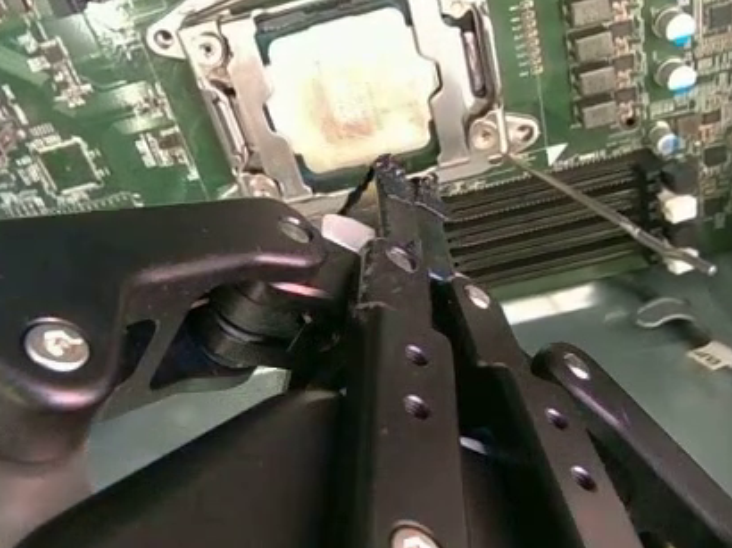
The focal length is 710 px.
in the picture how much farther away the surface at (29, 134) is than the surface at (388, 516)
My estimate is 14.6 cm.

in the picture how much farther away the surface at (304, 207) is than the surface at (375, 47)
My estimate is 3.3 cm.

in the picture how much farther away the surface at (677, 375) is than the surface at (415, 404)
My estimate is 13.1 cm.

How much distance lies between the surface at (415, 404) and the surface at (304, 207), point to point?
The distance is about 14.8 cm.

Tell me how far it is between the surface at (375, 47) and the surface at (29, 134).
The distance is about 10.9 cm.

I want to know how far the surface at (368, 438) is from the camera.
Looks like 7.5 cm.

